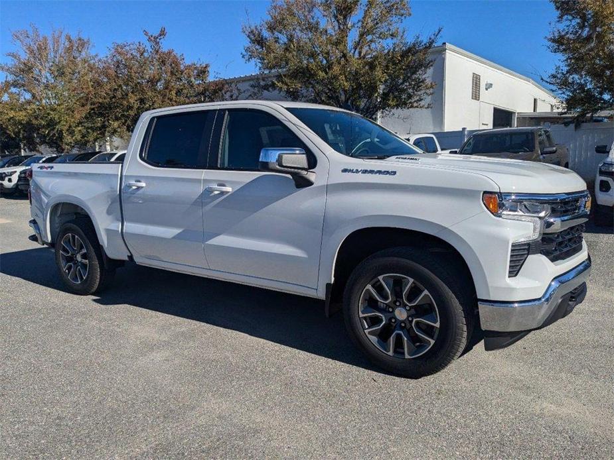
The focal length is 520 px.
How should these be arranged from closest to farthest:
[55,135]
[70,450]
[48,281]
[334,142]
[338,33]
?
[70,450], [334,142], [48,281], [338,33], [55,135]

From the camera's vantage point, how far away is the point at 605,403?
10.5 feet

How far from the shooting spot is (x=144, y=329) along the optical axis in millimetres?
4746

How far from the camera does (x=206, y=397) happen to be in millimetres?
3418

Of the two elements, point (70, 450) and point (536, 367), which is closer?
point (70, 450)

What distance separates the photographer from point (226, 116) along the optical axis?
4.63 meters

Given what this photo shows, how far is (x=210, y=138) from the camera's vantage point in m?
4.65

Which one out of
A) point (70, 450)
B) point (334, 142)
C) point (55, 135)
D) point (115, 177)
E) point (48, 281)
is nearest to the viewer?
point (70, 450)

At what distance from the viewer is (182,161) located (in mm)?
4832

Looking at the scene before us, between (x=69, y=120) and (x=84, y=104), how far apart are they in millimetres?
5906

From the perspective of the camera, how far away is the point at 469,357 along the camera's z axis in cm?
394

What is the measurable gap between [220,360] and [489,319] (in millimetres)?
1996

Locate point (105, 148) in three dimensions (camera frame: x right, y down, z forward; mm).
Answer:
(-10597, -4284, 27438)

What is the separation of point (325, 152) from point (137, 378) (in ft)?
7.01

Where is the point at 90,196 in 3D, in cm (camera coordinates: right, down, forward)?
(-228, -35, 550)

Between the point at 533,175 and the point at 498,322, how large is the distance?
99cm

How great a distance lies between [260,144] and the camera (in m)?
4.38

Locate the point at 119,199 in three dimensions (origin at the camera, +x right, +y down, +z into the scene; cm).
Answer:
(-189, -30, 524)

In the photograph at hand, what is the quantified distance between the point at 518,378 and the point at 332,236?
1612 mm

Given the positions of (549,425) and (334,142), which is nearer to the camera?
(549,425)

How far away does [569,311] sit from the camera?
357cm

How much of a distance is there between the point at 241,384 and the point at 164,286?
2933 millimetres
